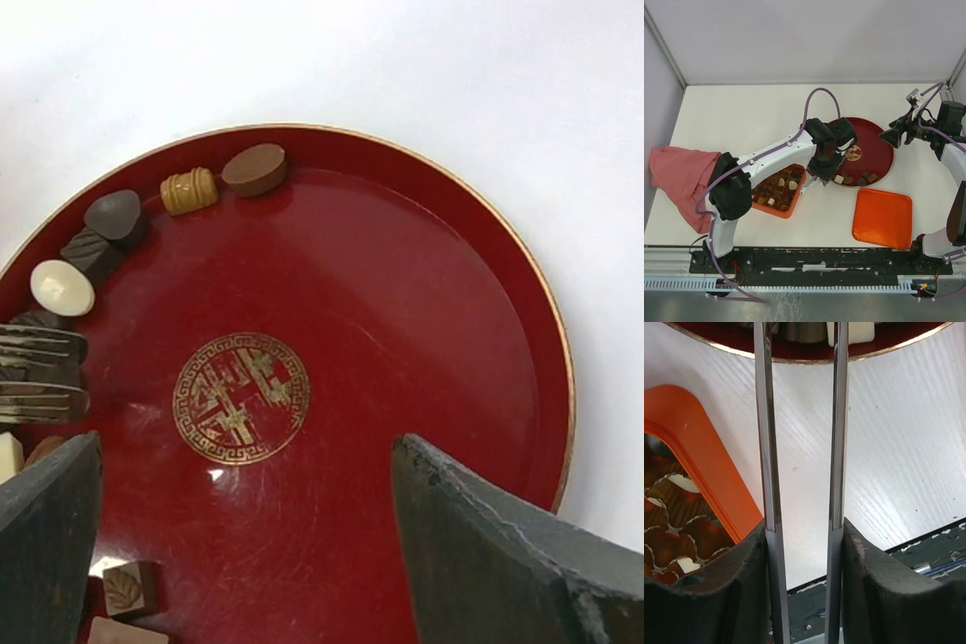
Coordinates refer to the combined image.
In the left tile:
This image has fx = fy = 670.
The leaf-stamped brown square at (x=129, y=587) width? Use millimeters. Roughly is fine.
24mm
